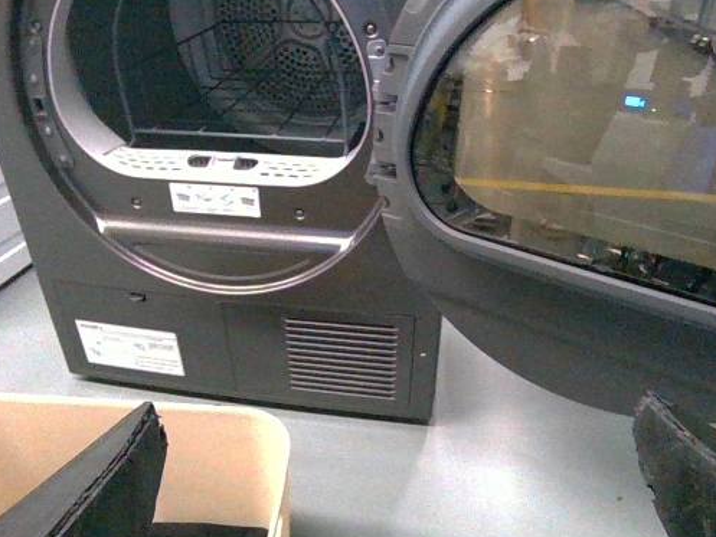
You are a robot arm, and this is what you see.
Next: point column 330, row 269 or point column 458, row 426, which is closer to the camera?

point column 330, row 269

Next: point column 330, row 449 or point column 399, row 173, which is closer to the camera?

point column 399, row 173

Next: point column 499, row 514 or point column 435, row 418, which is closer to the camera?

point column 499, row 514

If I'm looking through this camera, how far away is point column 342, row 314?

29.6 in

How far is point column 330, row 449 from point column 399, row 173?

19.0 in

